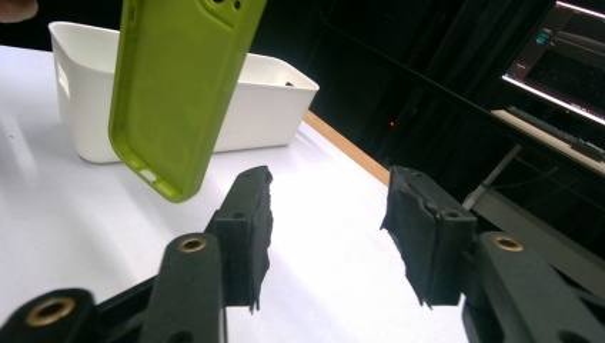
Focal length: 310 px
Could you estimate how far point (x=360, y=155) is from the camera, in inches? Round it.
23 in, roughly.
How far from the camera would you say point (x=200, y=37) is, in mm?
149 mm, roughly.
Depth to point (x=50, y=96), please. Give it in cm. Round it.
34 cm.
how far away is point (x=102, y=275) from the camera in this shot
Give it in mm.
The depth is 206 mm.
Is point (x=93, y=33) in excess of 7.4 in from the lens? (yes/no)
Yes.
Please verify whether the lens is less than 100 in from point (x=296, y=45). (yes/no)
Yes.
